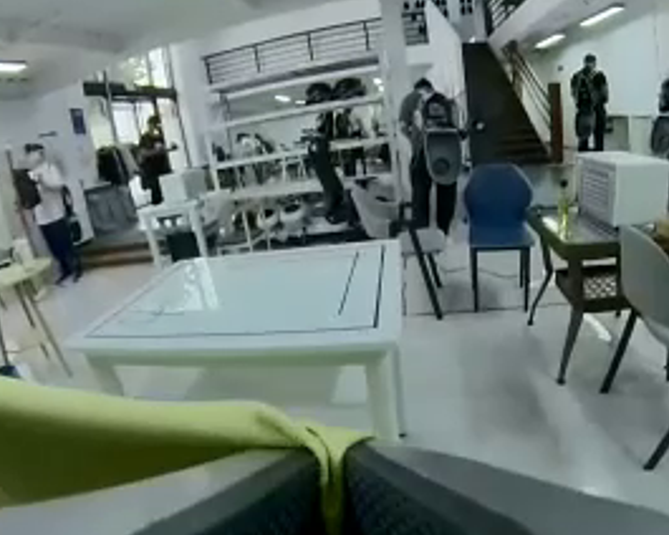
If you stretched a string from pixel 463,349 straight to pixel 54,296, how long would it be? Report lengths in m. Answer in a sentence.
The distance of pixel 463,349 from pixel 54,296 is about 4.78 metres.
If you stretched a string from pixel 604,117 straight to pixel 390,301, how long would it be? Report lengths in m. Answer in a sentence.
The distance of pixel 604,117 from pixel 390,301 is about 6.29 metres.
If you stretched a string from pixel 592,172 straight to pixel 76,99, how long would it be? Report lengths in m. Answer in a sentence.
The distance of pixel 592,172 from pixel 76,99 is about 7.57 metres.
